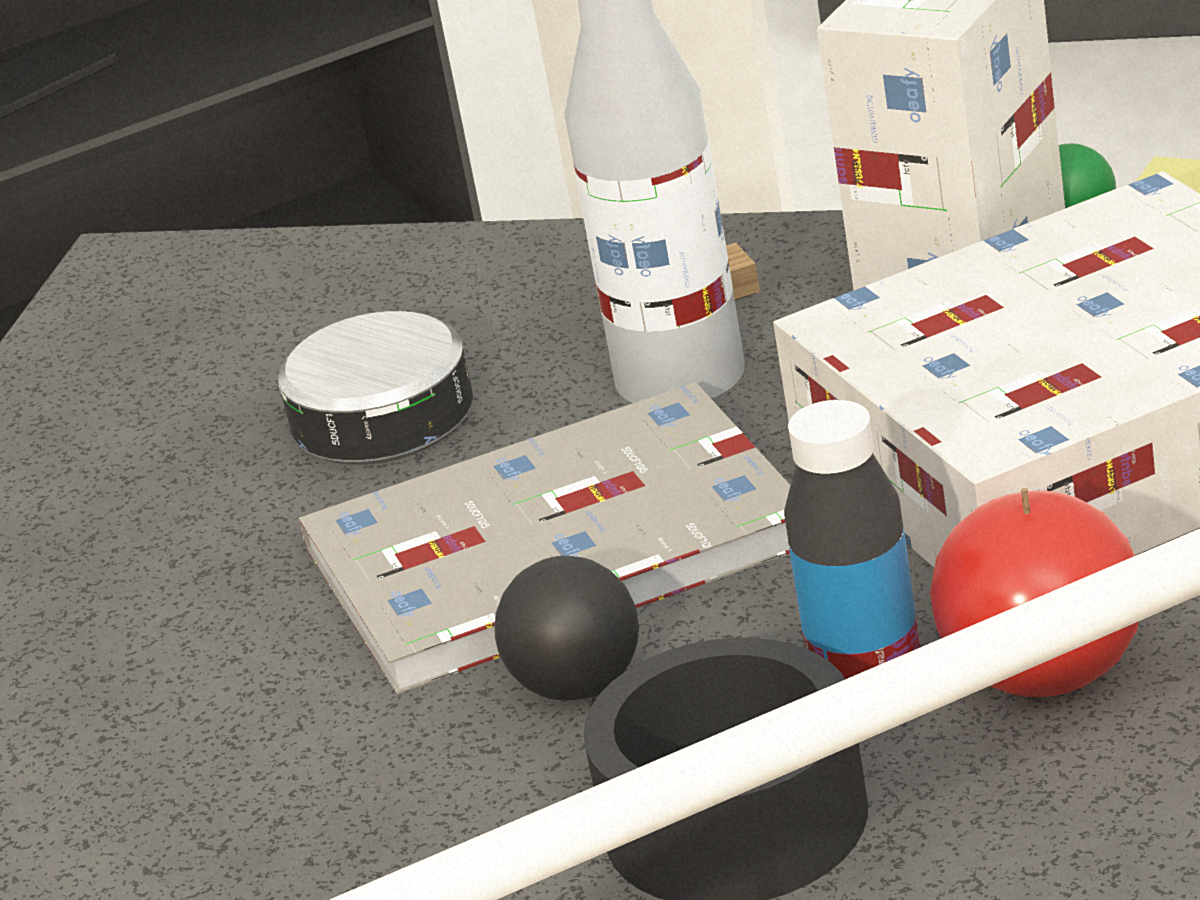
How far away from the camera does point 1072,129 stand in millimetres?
3077

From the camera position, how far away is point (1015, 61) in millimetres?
1457

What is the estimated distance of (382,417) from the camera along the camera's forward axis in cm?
147.0

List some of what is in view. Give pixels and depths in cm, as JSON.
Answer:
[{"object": "ball", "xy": [566, 627], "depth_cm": 127.0}]

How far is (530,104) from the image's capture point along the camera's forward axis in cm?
331.7

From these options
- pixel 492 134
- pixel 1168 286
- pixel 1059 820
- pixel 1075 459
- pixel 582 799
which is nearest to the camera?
pixel 582 799

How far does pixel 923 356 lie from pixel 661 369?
6.12 inches

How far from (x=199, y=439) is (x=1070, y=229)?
41.1 centimetres

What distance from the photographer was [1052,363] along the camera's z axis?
52.78 inches

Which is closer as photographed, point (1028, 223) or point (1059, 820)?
point (1059, 820)

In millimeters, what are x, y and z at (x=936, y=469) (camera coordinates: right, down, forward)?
(132, 8, 1304)

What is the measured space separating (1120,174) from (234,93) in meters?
0.923

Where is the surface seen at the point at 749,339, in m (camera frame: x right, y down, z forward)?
(0.069, -0.051, 1.527)

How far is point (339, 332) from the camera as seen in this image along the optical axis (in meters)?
1.524

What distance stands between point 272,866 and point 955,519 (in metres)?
0.299

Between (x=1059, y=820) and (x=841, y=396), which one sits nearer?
(x=1059, y=820)

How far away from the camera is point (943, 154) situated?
1.436 meters

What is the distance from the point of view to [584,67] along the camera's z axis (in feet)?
4.654
